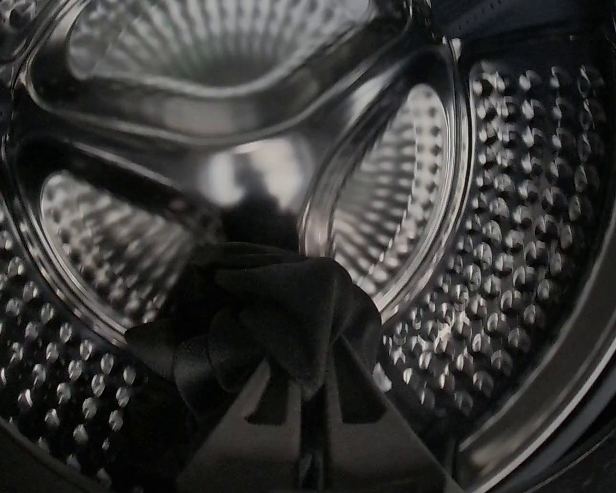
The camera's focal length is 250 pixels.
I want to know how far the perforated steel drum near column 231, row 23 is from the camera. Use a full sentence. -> The camera sees the perforated steel drum near column 231, row 23 at a depth of 14.8 centimetres.
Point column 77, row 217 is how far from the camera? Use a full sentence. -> Point column 77, row 217 appears at a camera distance of 17.5 centimetres.
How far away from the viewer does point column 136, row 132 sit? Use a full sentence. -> From the lens, point column 136, row 132 is about 15.3 centimetres away.
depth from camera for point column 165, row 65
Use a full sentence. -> From the look of it, point column 165, row 65 is 14.3 centimetres from the camera.
